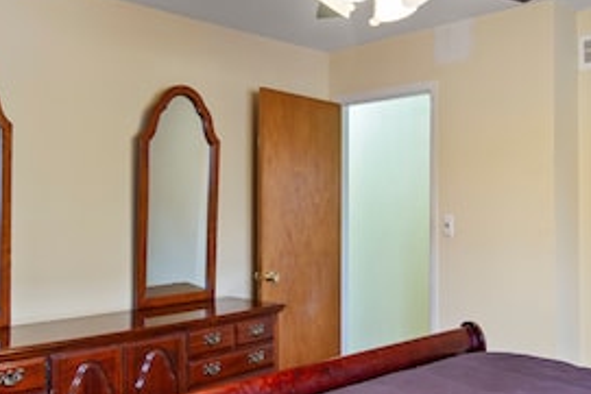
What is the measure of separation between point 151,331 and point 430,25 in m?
2.29

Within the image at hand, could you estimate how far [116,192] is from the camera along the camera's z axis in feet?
10.6

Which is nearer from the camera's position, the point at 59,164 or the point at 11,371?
the point at 11,371

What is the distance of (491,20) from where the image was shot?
3.42 metres

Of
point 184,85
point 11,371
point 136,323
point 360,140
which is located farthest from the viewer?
point 360,140

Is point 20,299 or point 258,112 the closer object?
point 20,299

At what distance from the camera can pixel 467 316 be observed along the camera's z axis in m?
3.55

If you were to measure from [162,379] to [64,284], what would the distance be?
26.8 inches

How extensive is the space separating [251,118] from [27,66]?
4.27 ft

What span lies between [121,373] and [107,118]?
125 cm

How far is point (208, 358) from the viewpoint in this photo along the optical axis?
297cm

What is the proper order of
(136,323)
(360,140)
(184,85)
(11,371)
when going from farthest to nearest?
(360,140)
(184,85)
(136,323)
(11,371)

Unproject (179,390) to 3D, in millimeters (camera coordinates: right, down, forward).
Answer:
(-503, 856, 2858)

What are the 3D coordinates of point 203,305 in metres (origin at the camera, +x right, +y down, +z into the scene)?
(-0.47, 0.57, 3.39)

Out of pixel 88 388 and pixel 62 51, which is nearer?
pixel 88 388

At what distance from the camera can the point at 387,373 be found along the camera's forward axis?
2195 millimetres

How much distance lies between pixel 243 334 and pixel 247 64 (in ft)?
5.29

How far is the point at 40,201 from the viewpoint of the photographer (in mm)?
2985

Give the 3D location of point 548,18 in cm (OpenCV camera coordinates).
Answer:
(129, -91, 319)

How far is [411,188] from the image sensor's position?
4.88m

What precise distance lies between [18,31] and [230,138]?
1.24m

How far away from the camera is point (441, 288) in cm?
366

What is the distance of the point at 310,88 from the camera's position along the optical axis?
13.9 feet
